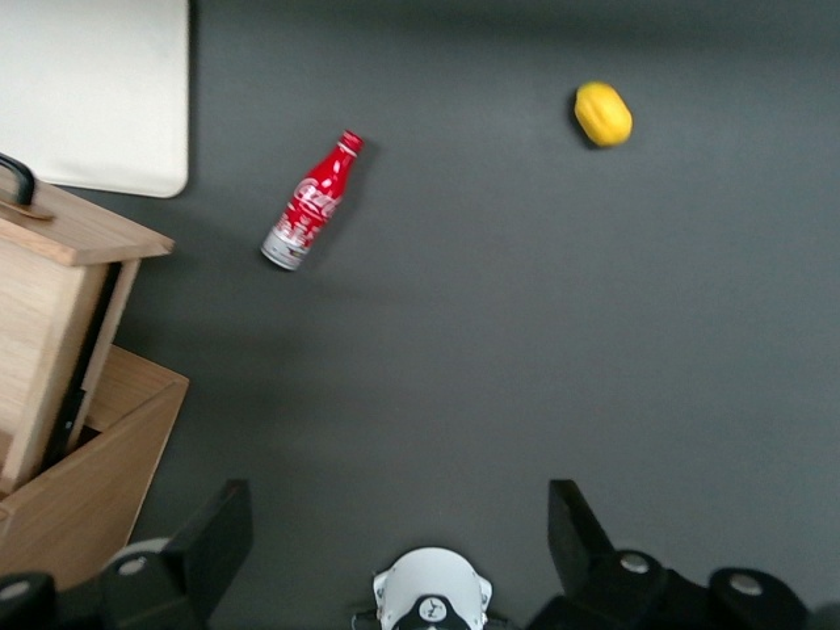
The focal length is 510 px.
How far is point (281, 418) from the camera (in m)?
0.753
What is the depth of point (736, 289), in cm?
70.2
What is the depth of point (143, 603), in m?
0.082
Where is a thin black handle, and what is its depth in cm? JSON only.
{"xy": [21, 171], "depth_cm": 41.1}
